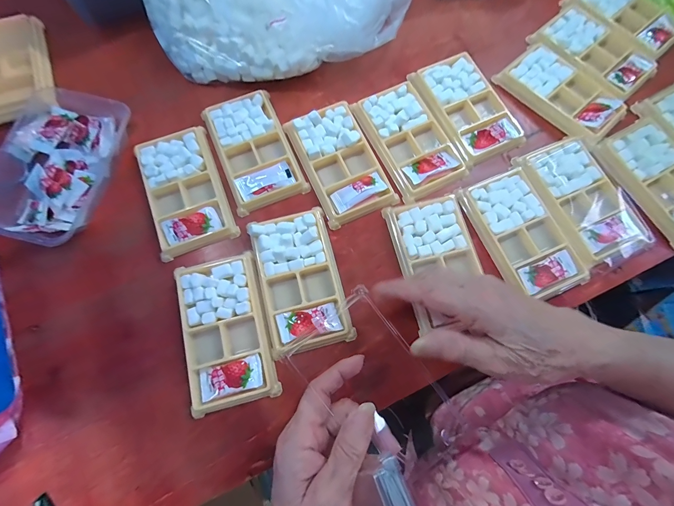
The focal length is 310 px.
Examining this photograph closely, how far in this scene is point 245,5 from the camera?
0.33m

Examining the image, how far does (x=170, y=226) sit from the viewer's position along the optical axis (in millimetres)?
308

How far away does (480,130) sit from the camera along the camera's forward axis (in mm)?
344

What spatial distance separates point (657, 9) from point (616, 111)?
157mm

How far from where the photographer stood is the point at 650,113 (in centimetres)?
35.0

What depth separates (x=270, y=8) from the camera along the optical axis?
1.072ft

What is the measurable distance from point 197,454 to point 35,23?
526 mm

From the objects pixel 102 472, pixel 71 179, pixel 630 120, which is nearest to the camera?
pixel 102 472

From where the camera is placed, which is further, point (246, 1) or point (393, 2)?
point (393, 2)

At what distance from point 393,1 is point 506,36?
151 mm

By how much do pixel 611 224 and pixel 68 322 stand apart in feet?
1.79

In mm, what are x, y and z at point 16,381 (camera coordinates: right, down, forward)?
(-291, 117, 277)

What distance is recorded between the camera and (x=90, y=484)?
0.26 m

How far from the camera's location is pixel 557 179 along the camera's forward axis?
1.070 ft

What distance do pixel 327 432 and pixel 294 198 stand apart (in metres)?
0.22

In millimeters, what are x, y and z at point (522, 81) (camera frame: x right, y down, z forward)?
(216, -200, 357)

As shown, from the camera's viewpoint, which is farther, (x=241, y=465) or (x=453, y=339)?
(x=241, y=465)

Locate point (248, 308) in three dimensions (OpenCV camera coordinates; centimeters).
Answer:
(-8.3, 5.1, 28.6)

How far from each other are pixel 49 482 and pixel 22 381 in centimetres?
9.1

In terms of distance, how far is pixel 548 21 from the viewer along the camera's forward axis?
15.36 inches

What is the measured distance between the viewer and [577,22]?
38.0 centimetres

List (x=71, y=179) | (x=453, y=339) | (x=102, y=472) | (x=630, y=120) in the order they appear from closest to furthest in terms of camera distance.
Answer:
(x=453, y=339), (x=102, y=472), (x=71, y=179), (x=630, y=120)

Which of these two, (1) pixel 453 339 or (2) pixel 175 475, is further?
(2) pixel 175 475
